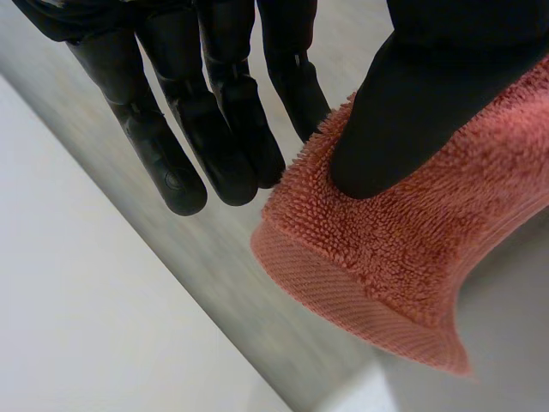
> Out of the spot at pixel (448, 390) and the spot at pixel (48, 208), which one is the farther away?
spot at pixel (48, 208)
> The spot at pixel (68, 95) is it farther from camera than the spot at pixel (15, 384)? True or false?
true
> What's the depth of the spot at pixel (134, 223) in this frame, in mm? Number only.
576
